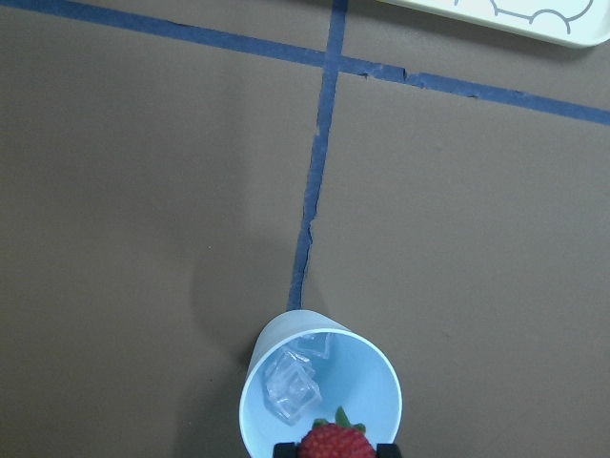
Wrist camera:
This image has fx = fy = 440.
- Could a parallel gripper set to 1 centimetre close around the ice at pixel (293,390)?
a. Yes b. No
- b
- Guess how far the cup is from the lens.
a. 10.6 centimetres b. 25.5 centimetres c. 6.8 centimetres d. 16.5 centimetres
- b
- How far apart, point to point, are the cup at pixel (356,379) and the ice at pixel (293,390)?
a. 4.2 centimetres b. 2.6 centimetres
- a
